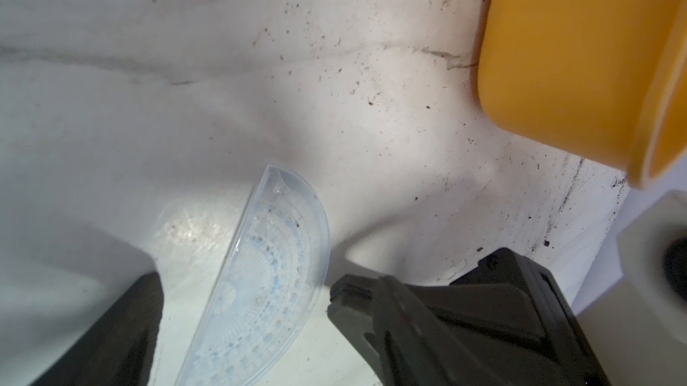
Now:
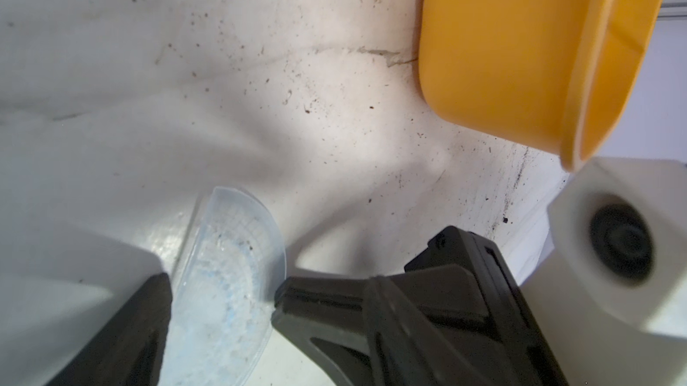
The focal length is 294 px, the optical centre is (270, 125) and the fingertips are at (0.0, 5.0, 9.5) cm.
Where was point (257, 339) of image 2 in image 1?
[299, 312]
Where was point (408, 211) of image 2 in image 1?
[450, 216]
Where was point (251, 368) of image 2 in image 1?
[293, 338]
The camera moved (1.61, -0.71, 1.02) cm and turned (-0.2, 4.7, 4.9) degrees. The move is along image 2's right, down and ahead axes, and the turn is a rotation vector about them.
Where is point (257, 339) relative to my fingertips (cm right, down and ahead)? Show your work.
Same point in image 1: (299, 312)
Lens distortion: small
Without the rotation = (299, 312) rotated by (0.2, -4.7, -4.9) degrees = (290, 307)
Disparity in x = 290 − 257 = 33 px
Pixels from centre = 290 − 270 = 20 px
Depth = (focal length × move right − pixels from centre × move ahead) / disparity = (294 × 1.61 − 20 × 1.02) / 33 = (473.34 − 20.4) / 33 = 452.94 / 33 = 13.7 cm
Right of the camera ≈ -0.6 cm
Down from the camera ≈ 9.3 cm
From the fingertips = (right, down, depth) − fingertips = (-0.6, 9.3, 13.7) − (0.0, 5.0, 9.5) = (-0.6, 4.3, 4.2) cm
Between the fingers? no
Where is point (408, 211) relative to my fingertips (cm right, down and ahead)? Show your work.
Same point in image 1: (450, 216)
Lens distortion: small
Without the rotation = (450, 216) rotated by (0.2, -4.7, -4.9) degrees = (425, 197)
Disparity in x = 425 − 408 = 17 px
Pixels from centre = 425 − 270 = 155 px
Depth = (focal length × move right − pixels from centre × move ahead) / disparity = (294 × 1.61 − 155 × 1.02) / 17 = (473.34 − 158.1) / 17 = 315.24 / 17 = 18.5 cm
Right of the camera ≈ 8.7 cm
Down from the camera ≈ 5.0 cm
From the fingertips = (right, down, depth) − fingertips = (8.7, 5.0, 18.5) − (0.0, 5.0, 9.5) = (8.7, 0.0, 9.0) cm
Between the fingers? no
